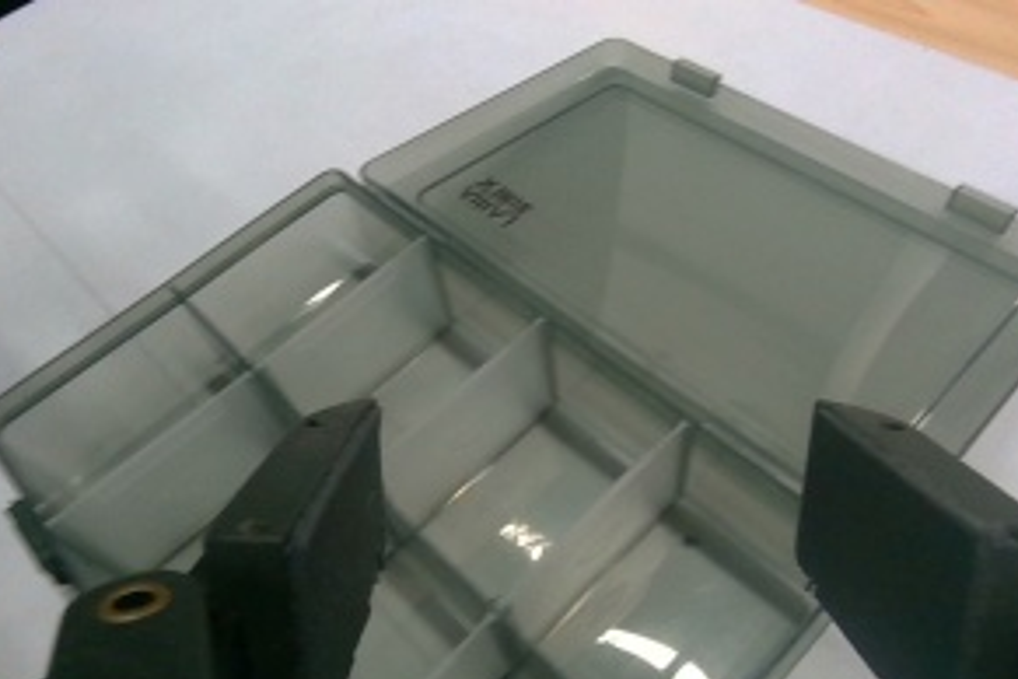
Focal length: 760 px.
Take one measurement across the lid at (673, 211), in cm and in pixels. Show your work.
Real size ≈ 22.1 cm
Endpoints: (486, 105), (1001, 396)
Size in the image = √((1001 - 486)² + (396 - 105)²) = 592 px
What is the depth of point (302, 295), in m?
0.263
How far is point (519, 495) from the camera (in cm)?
22.1
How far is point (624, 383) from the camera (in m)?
0.195
